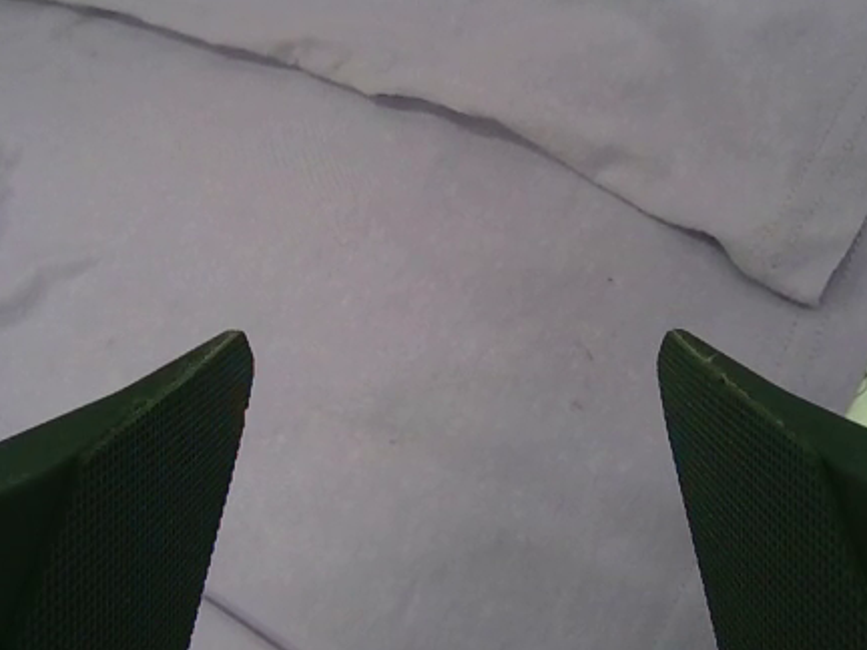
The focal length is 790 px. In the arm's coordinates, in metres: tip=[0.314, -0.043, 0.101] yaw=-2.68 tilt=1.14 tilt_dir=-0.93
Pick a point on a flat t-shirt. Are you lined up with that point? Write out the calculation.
Flat t-shirt: at (422, 159)
Going straight down, the gripper lands at: (564, 380)
Gap right in the image: about -0.046 m
Gap up in the image: about 0.073 m
Image right, in the arm's axes = (cos(yaw), sin(yaw)) = (cos(-2.68), sin(-2.68)) = (-0.895, -0.445)
Image up, in the arm's axes = (-sin(yaw), cos(yaw)) = (0.445, -0.895)
Move = gap right * image right + gap up * image up = -0.046 * (-0.895, -0.445) + 0.073 * (0.445, -0.895) = (0.074, -0.045) m
Goal = tip + move = (0.314, -0.043) + (0.074, -0.045) = (0.388, -0.088) m
Length of the move = sqrt(0.074^2 + (-0.045)^2) = 0.087 m
Lined up (within 0.02 m)? 0.087 >= 0.02, so no
